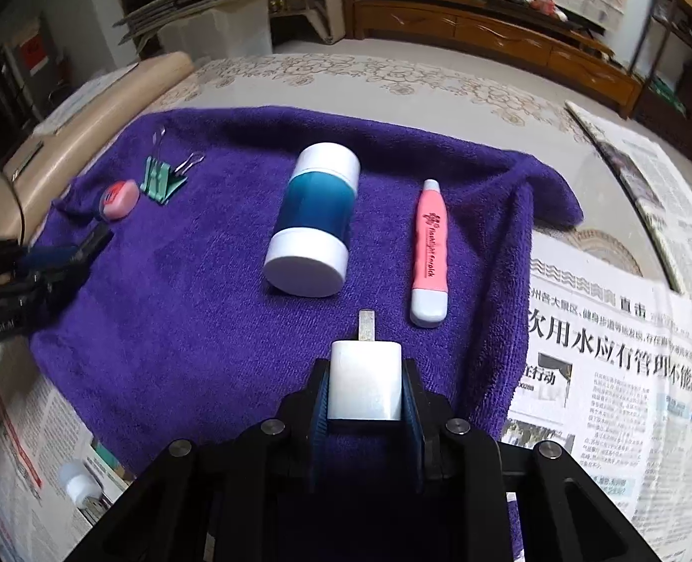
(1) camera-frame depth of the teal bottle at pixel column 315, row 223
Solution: 12.5 centimetres, roughly.
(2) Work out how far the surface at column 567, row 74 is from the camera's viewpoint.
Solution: Approximately 110.3 centimetres.
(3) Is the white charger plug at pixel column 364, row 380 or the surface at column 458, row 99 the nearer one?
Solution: The white charger plug at pixel column 364, row 380.
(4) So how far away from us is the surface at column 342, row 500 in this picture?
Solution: 10.0 centimetres.
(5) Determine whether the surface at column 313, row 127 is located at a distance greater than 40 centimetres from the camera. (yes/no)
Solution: no
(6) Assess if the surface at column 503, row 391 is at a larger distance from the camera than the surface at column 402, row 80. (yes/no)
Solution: no
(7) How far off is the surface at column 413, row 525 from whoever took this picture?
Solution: The surface at column 413, row 525 sits about 9.2 centimetres away.
